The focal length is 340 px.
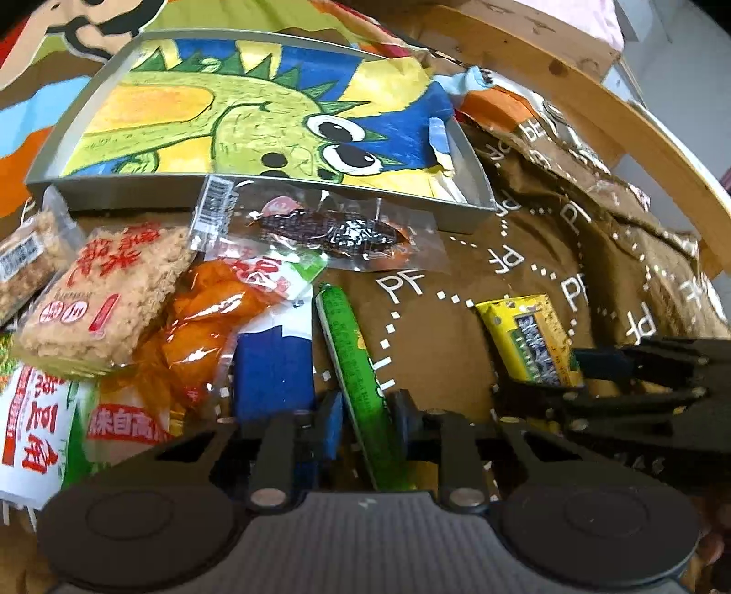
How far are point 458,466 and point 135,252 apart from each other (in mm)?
170

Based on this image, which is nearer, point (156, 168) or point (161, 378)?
point (161, 378)

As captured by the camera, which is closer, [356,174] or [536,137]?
[356,174]

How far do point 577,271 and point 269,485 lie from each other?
0.909 ft

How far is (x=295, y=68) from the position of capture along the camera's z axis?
0.302 metres

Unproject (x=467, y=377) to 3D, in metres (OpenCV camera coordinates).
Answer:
(0.054, 0.033, 0.179)

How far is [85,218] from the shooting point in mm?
167

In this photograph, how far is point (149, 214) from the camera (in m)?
0.179

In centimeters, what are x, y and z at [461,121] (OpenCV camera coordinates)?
(10.1, -21.3, 31.5)

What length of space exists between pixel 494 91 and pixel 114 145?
400 mm

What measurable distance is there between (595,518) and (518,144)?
0.320 meters

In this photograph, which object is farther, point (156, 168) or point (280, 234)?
point (156, 168)

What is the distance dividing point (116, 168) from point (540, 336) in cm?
31.7

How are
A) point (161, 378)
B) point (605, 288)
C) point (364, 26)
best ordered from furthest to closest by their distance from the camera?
point (364, 26)
point (605, 288)
point (161, 378)

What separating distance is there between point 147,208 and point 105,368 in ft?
0.419

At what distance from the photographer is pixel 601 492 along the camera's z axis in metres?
0.051

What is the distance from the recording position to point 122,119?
199mm

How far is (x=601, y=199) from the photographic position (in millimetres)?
245

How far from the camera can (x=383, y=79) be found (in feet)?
1.085

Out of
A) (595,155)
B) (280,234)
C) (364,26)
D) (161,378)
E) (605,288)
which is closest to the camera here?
(161,378)

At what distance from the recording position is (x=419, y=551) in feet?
0.148

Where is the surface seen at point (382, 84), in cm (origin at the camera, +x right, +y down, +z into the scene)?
(1.6, -27.5, 33.1)

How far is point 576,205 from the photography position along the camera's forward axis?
0.240 meters
